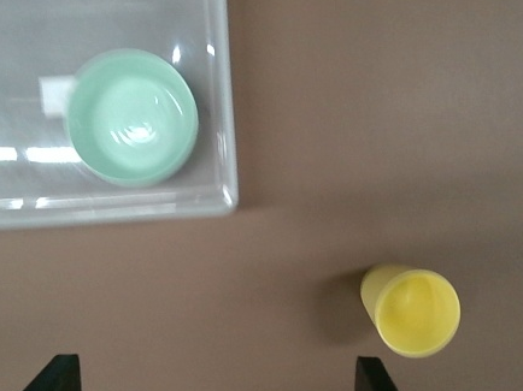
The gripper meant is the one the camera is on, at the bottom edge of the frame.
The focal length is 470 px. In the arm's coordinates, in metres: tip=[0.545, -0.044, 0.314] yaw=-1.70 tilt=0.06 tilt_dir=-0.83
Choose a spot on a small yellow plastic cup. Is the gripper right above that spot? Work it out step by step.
Small yellow plastic cup: pixel (413, 304)
Where the gripper would land: (226, 255)
Gap right in the image ≈ 0.186 m
Gap up in the image ≈ -0.050 m
Image right, in the arm's axes = (cos(yaw), sin(yaw)) = (cos(-1.70), sin(-1.70)) = (-0.129, -0.992)
Image up, in the arm's axes = (-sin(yaw), cos(yaw)) = (0.992, -0.129)
Move = gap right · image right + gap up · image up = 0.186 · (-0.129, -0.992) + (-0.050) · (0.992, -0.129) = (-0.074, -0.178) m
New position = tip + move = (0.545, -0.044) + (-0.074, -0.178) = (0.471, -0.222) m
Length of the move = √((-0.074)² + (-0.178)²) = 0.193 m
Lined up (within 0.02 m)? 0.193 ≥ 0.02, so no
